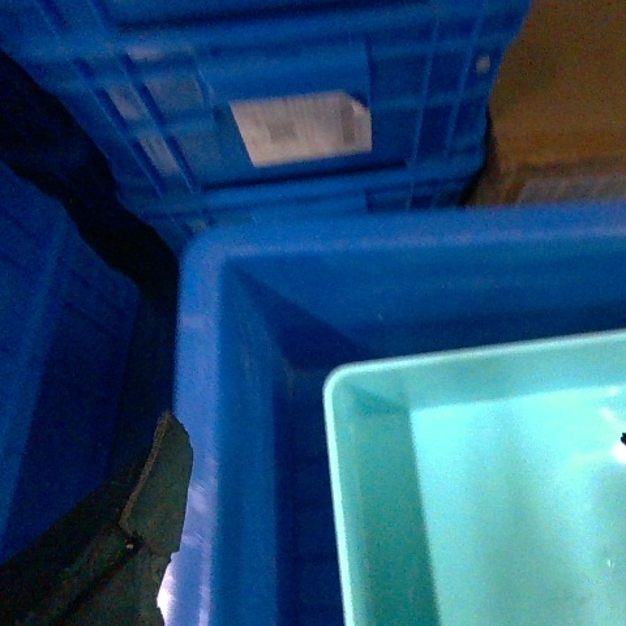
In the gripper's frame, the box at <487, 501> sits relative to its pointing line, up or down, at 202 mm down.
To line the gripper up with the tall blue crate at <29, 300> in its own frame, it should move 264 mm to the left and 118 mm down.
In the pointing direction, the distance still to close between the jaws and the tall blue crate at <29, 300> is 283 mm.
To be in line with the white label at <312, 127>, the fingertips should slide 46 mm to the left.
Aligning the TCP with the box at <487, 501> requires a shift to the right.
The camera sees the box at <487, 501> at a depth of 342 mm.
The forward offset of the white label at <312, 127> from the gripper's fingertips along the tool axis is 333 mm.
